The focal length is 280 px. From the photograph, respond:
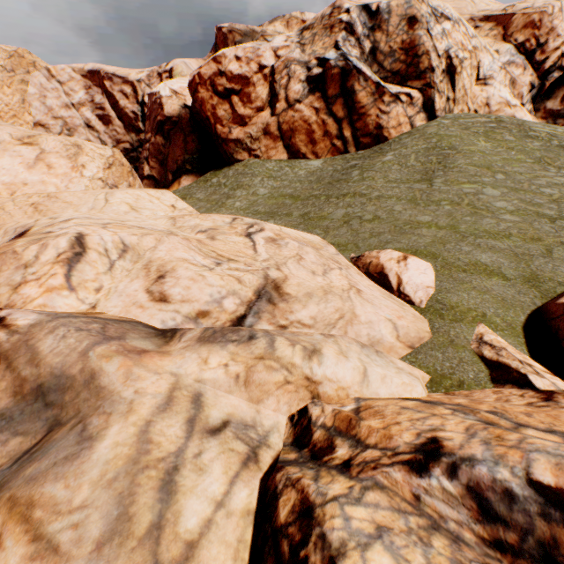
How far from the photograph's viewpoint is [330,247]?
14383 mm

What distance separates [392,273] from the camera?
35.7ft

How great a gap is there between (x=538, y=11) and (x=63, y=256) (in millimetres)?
59425

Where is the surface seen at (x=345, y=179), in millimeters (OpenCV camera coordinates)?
(5188, -8453, 23219)

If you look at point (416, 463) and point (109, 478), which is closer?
point (416, 463)

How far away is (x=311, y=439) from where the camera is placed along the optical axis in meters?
4.70

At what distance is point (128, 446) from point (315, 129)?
31.6 m

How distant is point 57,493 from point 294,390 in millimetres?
3682

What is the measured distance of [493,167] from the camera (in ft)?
63.0

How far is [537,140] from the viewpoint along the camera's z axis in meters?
23.2

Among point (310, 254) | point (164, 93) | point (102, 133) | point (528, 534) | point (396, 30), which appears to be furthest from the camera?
point (102, 133)

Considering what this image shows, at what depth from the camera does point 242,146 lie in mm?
30531

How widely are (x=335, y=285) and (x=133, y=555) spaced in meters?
7.92

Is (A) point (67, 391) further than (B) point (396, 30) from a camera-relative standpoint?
No

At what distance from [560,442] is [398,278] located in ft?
25.1

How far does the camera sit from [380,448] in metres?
3.76

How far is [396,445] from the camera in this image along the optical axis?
366 cm

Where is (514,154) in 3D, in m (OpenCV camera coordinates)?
(17.25, -9.46, 20.95)

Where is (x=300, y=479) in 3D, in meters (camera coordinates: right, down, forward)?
(0.24, 2.51, 3.58)

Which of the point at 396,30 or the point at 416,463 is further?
the point at 396,30

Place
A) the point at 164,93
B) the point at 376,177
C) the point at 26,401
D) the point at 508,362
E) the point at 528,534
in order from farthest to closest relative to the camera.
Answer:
the point at 164,93 > the point at 376,177 > the point at 508,362 > the point at 26,401 > the point at 528,534

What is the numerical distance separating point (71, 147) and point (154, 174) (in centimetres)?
1678

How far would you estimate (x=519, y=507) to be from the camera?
9.04ft
